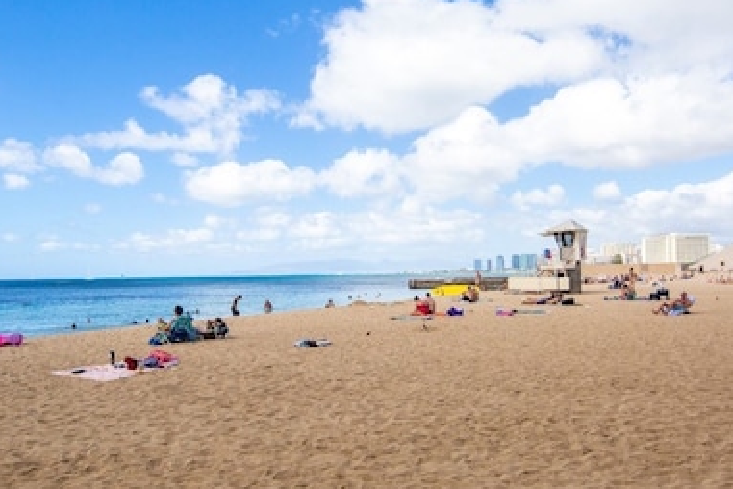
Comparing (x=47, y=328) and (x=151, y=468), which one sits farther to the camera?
(x=47, y=328)

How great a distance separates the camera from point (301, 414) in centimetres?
857

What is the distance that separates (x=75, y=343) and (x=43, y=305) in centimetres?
5001

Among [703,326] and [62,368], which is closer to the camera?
[62,368]

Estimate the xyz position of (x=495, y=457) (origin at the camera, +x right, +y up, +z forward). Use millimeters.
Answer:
(1363, -2259, 6551)

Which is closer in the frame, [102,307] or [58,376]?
[58,376]

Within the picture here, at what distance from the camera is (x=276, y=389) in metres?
10.4

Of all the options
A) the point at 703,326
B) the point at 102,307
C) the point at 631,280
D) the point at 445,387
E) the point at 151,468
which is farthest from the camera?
the point at 102,307

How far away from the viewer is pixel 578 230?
33627 mm

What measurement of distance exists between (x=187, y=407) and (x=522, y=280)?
97.8 ft

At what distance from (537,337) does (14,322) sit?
3493cm

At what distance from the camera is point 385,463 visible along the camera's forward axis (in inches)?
254

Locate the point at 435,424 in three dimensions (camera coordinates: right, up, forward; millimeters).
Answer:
(883, -2313, 7900)

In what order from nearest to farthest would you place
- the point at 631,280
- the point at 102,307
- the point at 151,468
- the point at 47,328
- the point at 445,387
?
the point at 151,468 < the point at 445,387 < the point at 47,328 < the point at 631,280 < the point at 102,307

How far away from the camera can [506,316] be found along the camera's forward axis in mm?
22823

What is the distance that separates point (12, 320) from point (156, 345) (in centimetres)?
2901

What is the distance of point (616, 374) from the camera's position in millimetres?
10735

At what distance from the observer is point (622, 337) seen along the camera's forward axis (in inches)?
615

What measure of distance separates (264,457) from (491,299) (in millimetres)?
28753

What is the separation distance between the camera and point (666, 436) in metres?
7.12

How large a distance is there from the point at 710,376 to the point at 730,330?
783cm

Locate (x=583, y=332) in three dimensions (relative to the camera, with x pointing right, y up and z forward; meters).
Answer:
(6.04, -2.44, 17.20)

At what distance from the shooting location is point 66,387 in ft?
36.5
